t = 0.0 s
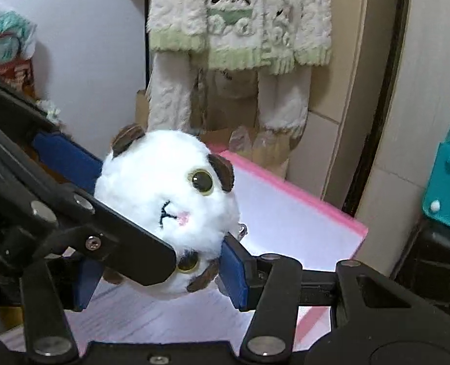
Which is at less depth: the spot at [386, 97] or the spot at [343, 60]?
spot at [386, 97]
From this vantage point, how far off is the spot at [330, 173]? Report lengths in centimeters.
129.0
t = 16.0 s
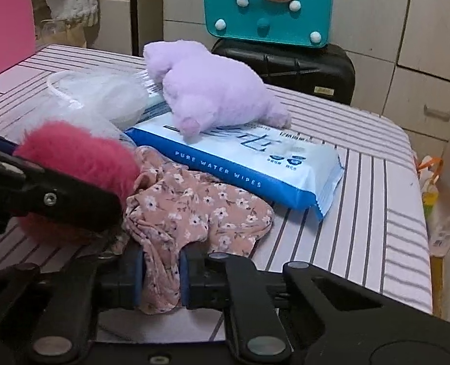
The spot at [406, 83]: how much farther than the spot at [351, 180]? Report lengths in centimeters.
70.4
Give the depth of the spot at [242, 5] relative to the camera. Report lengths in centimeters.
76.2
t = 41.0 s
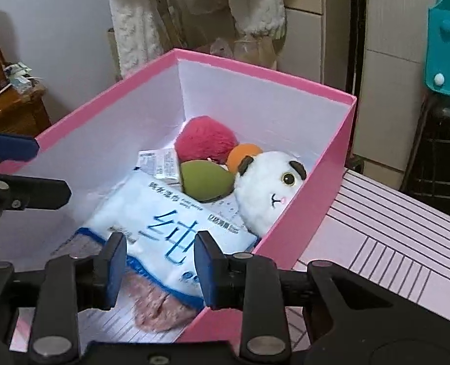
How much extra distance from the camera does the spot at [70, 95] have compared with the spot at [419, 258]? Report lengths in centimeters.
106.8
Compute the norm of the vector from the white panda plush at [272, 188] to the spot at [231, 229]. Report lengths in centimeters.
4.6
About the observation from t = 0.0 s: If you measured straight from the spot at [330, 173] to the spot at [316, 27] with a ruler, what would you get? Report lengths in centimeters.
54.0
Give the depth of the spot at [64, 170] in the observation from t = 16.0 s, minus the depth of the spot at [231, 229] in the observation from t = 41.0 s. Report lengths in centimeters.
-14.2
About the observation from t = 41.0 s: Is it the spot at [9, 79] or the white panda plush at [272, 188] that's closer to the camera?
white panda plush at [272, 188]
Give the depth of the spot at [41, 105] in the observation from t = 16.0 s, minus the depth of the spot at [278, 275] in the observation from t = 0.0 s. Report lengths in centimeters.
10.3
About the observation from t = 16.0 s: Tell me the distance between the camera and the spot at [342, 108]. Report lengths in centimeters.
31.7
